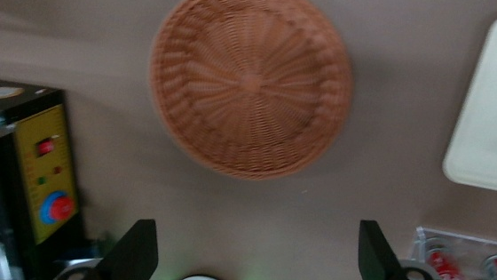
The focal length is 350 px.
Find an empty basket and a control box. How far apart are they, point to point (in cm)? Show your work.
Empty basket: pixel (250, 79), depth ~ 53.7 cm
Control box: pixel (44, 173), depth ~ 57.8 cm
Offset in the image plane ~ 38.5 cm
Depth offset = 57.8 - 53.7 = 4.1 cm
Straight-line distance = sqrt(offset in the image plane**2 + depth offset**2) = sqrt(38.5**2 + 4.1**2) = 38.7 cm
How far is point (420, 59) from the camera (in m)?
0.496
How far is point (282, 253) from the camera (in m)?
0.658
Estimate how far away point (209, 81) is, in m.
0.548
